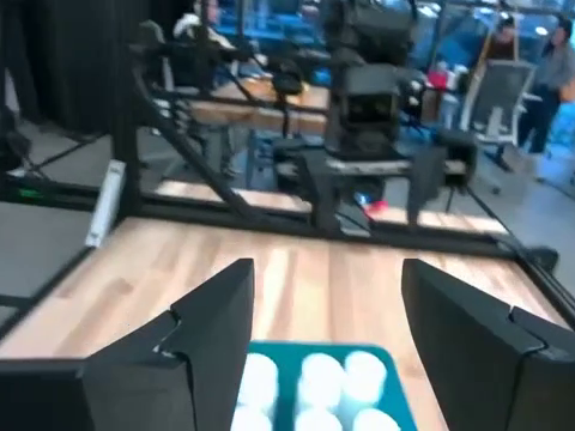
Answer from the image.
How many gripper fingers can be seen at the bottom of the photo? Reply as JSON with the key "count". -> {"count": 2}
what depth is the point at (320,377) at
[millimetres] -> 343mm
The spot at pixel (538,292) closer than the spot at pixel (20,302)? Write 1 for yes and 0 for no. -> 0
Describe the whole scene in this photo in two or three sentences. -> Two dark gripper fingers reach in over a light wooden tabletop, with a teal tray or mat holding round white objects between them. Black frame bars and a dark robot-like machine stand at the far side of the table. Behind them is a blurry room with chairs, another wooden surface and people.
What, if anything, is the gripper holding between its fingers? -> Nothing; it is open
